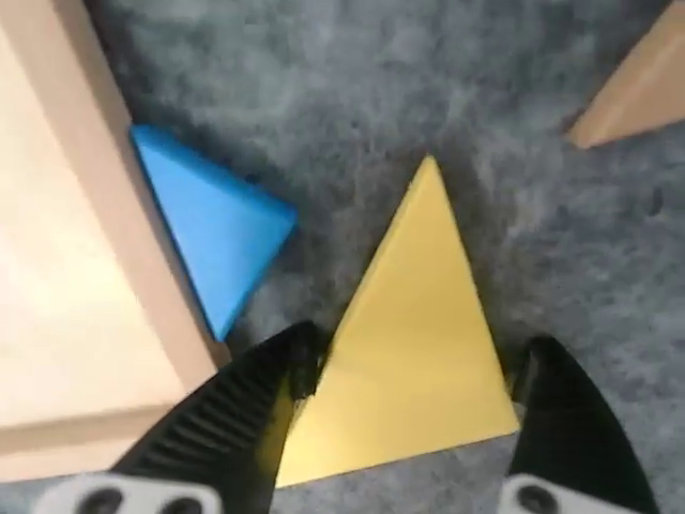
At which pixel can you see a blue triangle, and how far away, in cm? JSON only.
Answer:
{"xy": [211, 239], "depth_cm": 10.6}

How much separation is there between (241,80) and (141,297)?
0.051 metres

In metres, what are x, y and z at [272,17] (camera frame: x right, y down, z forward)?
(-0.012, -0.044, 0.092)

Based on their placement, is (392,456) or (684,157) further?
(392,456)

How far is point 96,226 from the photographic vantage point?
107 mm

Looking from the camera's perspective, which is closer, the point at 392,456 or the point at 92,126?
the point at 92,126

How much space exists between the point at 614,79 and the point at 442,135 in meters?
0.033

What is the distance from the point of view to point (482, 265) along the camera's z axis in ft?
0.376

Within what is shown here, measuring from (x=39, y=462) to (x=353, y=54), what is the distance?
13.5cm

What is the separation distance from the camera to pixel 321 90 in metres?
0.099

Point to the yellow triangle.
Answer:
[420,322]

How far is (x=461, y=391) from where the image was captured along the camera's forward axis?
0.122 m

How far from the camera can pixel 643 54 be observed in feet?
0.286

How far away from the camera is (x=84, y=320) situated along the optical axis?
0.391 ft

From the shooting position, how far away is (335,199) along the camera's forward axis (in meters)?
0.110

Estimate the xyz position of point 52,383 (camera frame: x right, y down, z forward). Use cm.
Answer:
(-7.5, 3.5, 13.0)

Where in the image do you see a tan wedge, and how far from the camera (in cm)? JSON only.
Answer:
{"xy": [634, 95], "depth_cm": 8.8}

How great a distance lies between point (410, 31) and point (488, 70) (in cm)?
1.7

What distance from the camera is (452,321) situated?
112 millimetres
